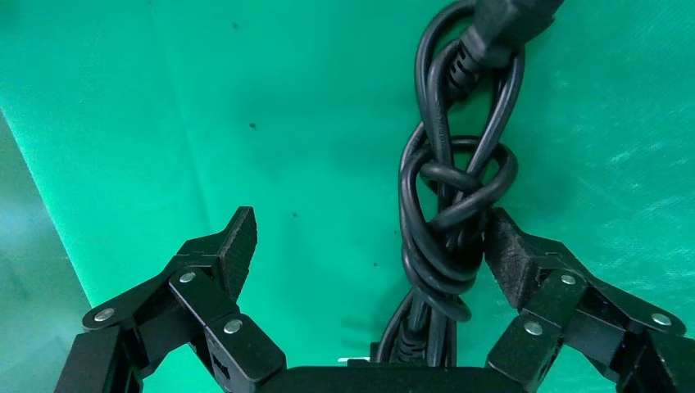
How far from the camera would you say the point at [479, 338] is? roughly 18.3 centimetres
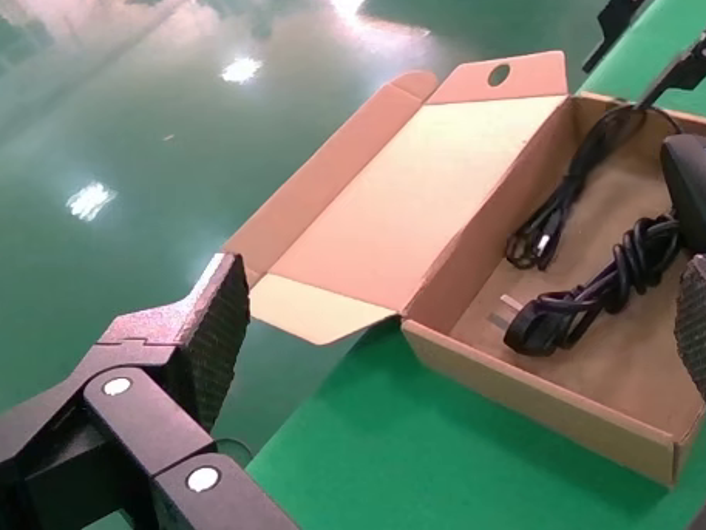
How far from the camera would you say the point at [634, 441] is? roughly 34.2 centimetres
